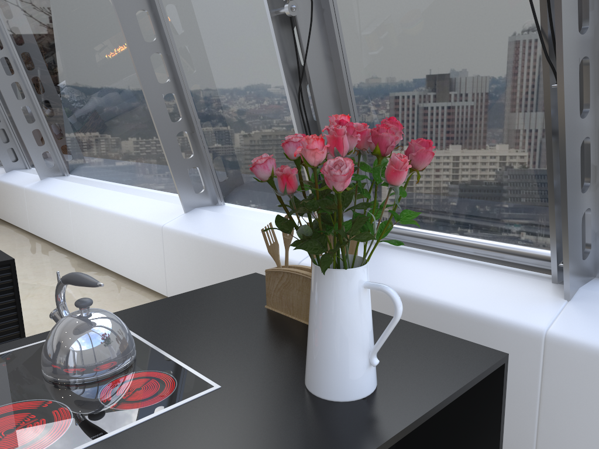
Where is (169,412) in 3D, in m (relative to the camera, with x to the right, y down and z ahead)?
(-0.27, 0.39, 1.07)

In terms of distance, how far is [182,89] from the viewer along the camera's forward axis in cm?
390

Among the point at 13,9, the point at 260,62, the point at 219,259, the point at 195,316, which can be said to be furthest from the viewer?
the point at 13,9

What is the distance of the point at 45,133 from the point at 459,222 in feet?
18.8

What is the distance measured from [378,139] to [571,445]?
5.18ft

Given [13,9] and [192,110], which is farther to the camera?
[13,9]

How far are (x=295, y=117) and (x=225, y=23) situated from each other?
3.23 ft

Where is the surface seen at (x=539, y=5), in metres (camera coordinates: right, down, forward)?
(0.90, -0.83, 1.96)

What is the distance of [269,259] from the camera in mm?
3092

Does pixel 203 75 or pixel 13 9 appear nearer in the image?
pixel 203 75

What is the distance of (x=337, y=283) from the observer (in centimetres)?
106

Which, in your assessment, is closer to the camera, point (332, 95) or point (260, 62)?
point (332, 95)

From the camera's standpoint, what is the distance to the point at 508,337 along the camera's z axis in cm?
205

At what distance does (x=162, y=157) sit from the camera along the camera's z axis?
466 cm

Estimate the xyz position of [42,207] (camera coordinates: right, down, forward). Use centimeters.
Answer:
(-301, -20, 608)

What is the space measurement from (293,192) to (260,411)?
0.46m

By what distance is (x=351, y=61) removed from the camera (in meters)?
2.70

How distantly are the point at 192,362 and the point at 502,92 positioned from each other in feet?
5.62

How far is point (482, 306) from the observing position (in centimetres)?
217

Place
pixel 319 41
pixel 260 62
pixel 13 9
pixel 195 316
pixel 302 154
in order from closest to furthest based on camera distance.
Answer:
1. pixel 302 154
2. pixel 195 316
3. pixel 319 41
4. pixel 260 62
5. pixel 13 9

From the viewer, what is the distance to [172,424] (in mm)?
1030

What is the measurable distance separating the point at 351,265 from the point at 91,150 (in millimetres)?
5318

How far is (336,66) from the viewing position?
2751 mm
